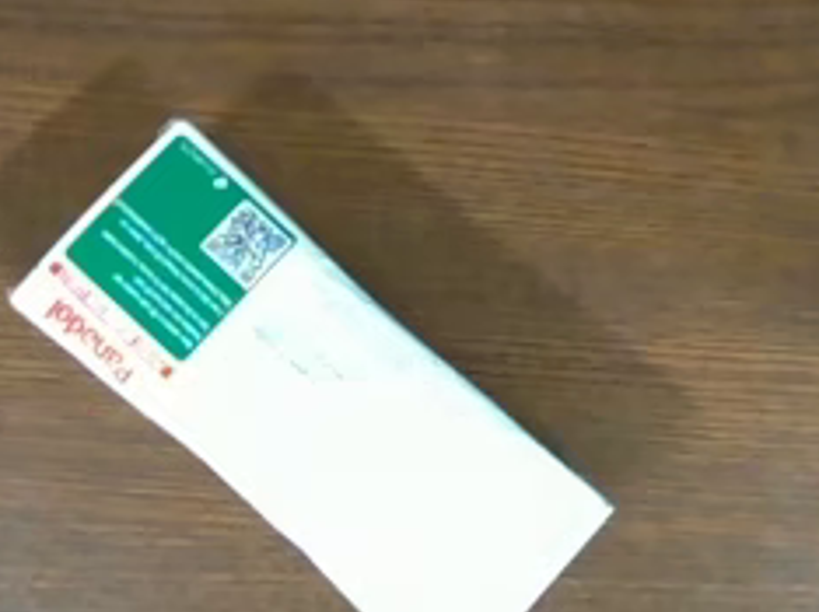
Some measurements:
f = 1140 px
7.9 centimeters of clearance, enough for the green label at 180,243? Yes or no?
Yes

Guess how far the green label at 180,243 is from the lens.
229 millimeters

